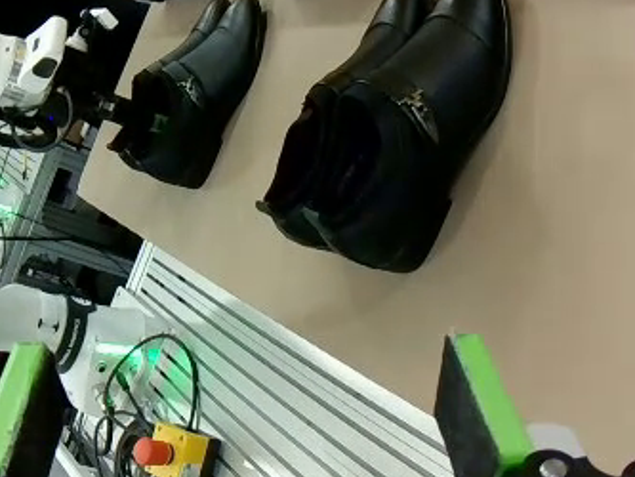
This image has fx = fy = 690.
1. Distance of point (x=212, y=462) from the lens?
909 mm
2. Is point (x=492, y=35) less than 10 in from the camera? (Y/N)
N
